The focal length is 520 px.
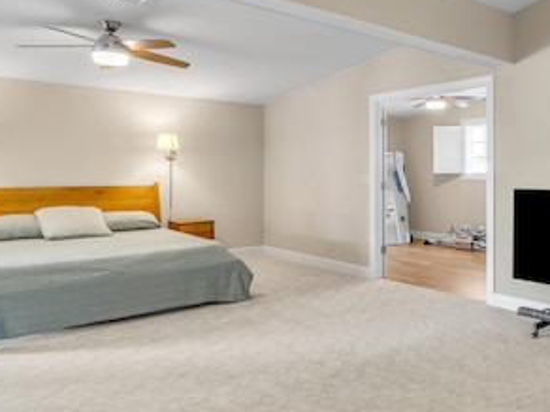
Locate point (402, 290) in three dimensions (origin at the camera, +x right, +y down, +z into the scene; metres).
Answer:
(1.32, 0.86, 5.23)

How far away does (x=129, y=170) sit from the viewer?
7.16 meters

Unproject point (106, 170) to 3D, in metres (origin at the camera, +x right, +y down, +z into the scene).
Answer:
(-1.93, -0.47, 7.00)

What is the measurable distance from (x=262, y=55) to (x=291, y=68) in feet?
2.01

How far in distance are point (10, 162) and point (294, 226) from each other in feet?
10.8

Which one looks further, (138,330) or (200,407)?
(138,330)

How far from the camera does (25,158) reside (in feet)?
21.4

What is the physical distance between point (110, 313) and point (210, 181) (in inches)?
130

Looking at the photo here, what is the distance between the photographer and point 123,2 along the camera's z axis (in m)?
4.15

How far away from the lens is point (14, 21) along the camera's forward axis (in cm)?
466

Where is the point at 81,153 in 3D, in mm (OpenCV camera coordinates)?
(-2157, -658, 6835)

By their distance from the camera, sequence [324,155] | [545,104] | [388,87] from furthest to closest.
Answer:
1. [324,155]
2. [388,87]
3. [545,104]

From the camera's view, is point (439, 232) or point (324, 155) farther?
point (439, 232)

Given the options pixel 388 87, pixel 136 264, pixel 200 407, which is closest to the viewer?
pixel 200 407

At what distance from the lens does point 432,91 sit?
5104mm

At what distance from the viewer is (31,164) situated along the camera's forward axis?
655 cm

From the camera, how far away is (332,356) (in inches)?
139

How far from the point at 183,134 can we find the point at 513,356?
5400 millimetres

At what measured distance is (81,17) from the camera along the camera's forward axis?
14.9 ft

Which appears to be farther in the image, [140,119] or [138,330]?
[140,119]

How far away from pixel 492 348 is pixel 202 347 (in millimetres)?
2002

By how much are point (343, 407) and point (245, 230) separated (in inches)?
208

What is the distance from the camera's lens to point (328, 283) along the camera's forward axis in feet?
18.8
